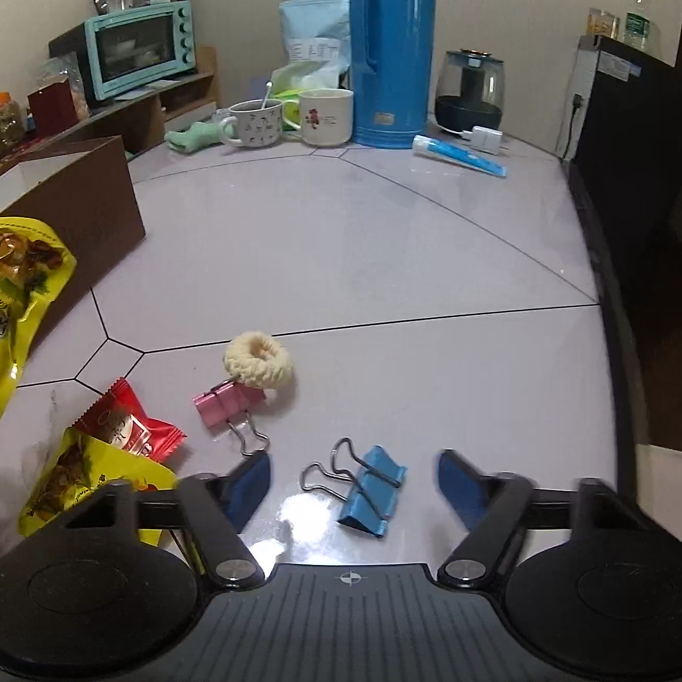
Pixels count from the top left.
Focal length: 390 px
Operator: Filling the blank in 'the cream fluffy scrunchie is to the ___ of the red snack packet at (116, 420)', which word makes it true, left or right?
Robot: Right
Operator: To slide the blue metal binder clip at (366, 510) away from the pink binder clip at (230, 398), which way do I push it, right or left, from the camera's view?
Robot: Right
Operator: In this photo, which way should my eyes move to go from the cream fluffy scrunchie to the red snack packet at (116, 420), right or left?
Robot: Left
Operator: Suppose someone pokes the brown box at (75, 188) so it slides right in the picture; does it go away from the centre or toward the centre of the frame?
Robot: Toward the centre
